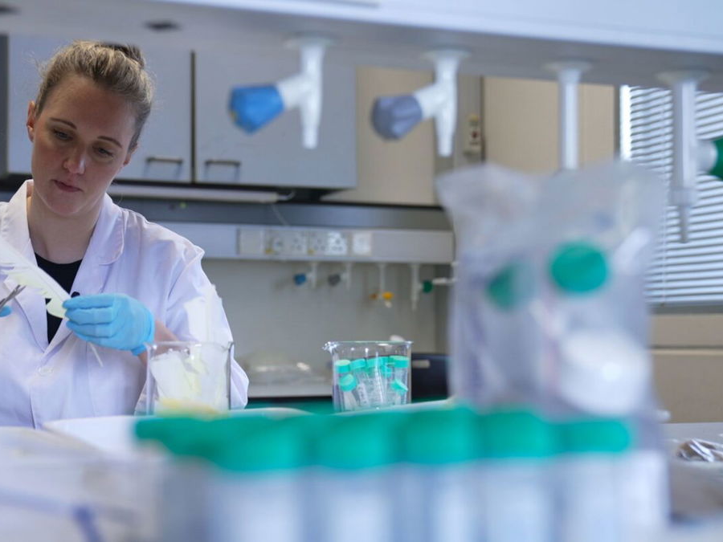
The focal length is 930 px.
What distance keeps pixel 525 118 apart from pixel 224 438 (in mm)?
3146

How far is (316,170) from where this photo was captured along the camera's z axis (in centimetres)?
331

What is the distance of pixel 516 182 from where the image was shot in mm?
703

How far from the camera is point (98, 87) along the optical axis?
1856 mm

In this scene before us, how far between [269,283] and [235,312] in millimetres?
177

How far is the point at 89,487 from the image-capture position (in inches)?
25.6

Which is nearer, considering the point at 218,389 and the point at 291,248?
the point at 218,389

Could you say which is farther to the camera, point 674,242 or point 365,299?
point 365,299

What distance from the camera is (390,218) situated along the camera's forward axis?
11.9 ft

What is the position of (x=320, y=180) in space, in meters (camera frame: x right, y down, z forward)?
(-0.15, -0.32, 3.33)

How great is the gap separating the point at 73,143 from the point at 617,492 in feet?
4.92

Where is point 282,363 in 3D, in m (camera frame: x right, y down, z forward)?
(-0.29, 0.34, 3.40)

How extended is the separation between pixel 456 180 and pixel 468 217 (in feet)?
0.10

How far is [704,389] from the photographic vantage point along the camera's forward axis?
2682 mm

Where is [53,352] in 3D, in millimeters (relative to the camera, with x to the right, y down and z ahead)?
(-610, 161, 1825)

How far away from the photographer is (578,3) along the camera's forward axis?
2.96 ft

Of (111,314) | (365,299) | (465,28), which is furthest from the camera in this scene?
(365,299)

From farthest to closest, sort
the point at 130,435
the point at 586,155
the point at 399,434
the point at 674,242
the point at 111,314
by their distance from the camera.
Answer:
the point at 586,155, the point at 674,242, the point at 111,314, the point at 130,435, the point at 399,434

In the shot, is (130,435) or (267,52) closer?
(130,435)

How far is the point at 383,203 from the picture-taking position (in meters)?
3.64

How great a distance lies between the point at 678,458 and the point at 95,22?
83cm

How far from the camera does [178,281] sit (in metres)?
1.97

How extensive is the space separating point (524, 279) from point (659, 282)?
241cm
